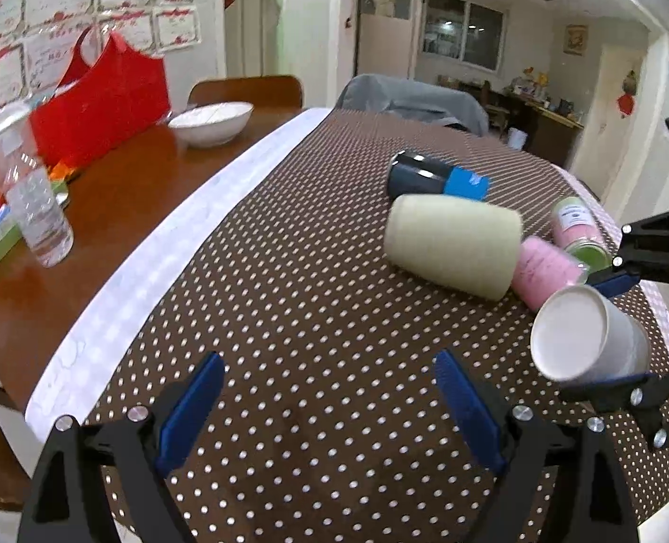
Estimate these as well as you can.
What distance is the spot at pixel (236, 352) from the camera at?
That's 18.7 centimetres.

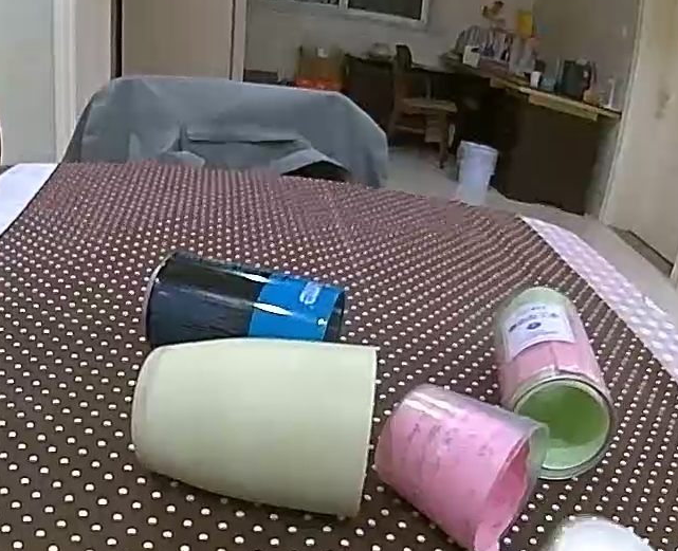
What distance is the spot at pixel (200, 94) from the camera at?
That's 101.8 centimetres.

